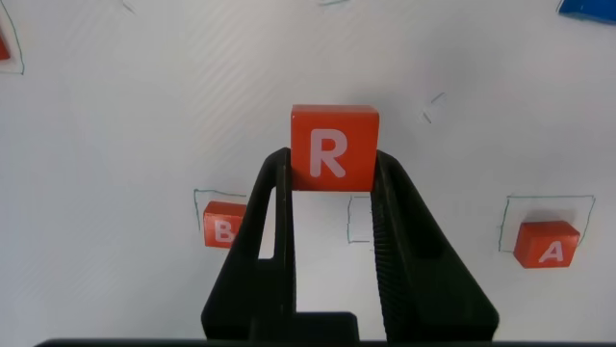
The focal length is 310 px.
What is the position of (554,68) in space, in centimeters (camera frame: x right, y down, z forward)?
(14.2, -5.8, 17.3)

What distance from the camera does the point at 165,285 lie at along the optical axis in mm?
258

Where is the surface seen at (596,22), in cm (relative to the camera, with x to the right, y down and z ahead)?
(15.4, -7.9, 16.2)

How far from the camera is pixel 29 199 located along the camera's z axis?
0.746 feet

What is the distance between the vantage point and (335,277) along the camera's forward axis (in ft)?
0.804

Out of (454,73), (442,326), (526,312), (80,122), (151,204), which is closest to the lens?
(442,326)

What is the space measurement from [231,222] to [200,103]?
7.9 cm

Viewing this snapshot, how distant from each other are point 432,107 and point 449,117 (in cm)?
1.2

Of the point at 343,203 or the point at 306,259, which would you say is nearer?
the point at 343,203

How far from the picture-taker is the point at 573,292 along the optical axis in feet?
0.792

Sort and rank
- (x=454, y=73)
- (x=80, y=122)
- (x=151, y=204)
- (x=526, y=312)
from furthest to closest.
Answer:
(x=526, y=312)
(x=151, y=204)
(x=80, y=122)
(x=454, y=73)

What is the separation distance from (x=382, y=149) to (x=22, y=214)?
0.270 meters

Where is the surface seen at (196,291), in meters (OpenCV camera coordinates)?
(-0.088, 0.099, 0.259)

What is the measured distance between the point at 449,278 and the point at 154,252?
23.0 cm

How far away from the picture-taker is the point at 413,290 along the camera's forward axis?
0.070m

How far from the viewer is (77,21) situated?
174 mm

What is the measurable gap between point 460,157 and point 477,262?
91 mm

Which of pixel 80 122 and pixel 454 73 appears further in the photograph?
pixel 80 122

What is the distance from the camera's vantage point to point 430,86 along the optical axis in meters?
0.180

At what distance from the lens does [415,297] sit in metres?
0.068

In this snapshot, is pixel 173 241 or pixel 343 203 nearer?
pixel 343 203

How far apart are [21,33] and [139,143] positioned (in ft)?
0.282

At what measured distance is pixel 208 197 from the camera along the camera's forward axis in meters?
0.219
